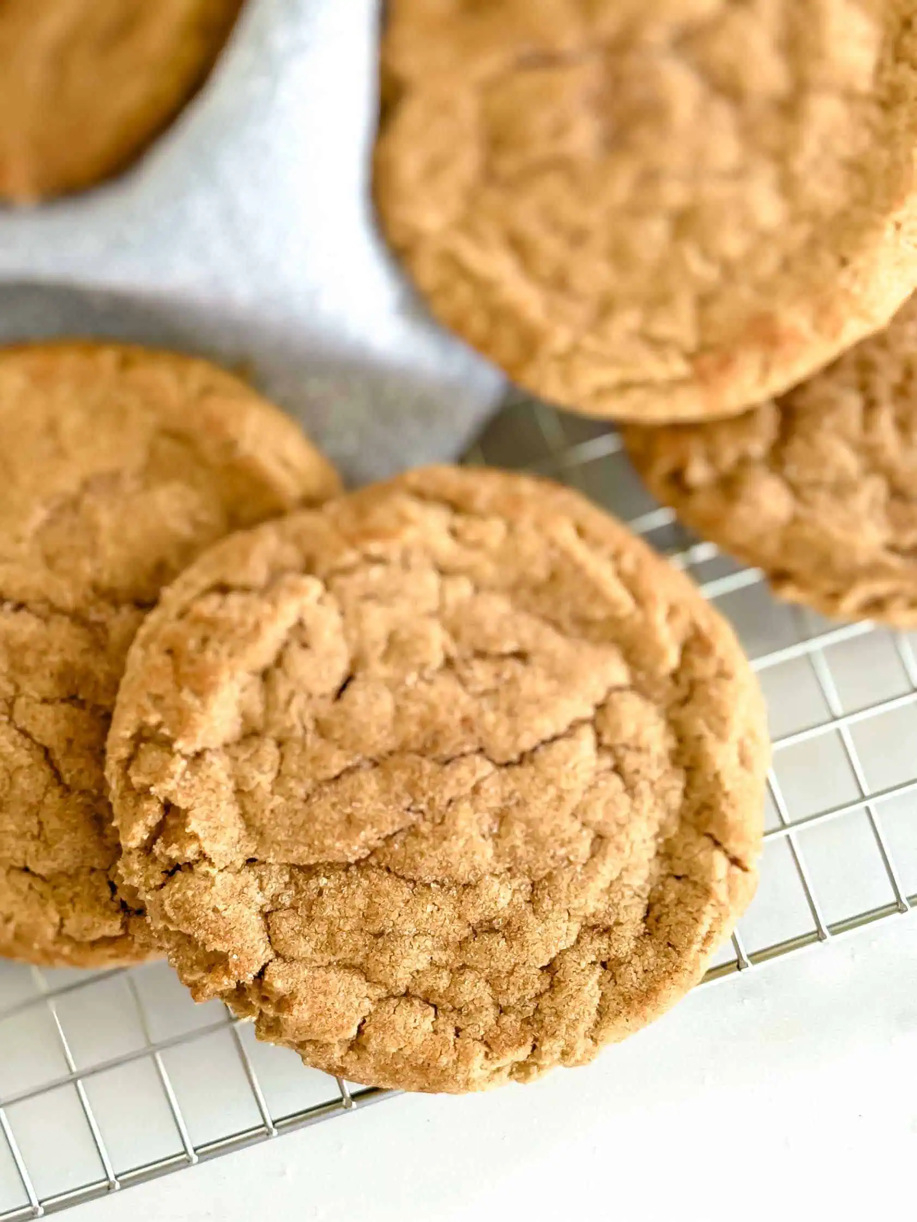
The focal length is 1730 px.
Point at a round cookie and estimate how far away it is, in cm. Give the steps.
Location: (439, 781)
Opposite edges: (111, 756), (757, 800)
Span in the image = sqrt((757 - 111)^2 + (800 - 756)^2) = 647 px
Real span: about 9.0 cm
Depth = focal length * real span / span in the image = 1730 * 9.0 / 647 = 24.1 cm
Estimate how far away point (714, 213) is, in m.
0.24
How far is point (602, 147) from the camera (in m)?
0.24
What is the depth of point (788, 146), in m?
0.24
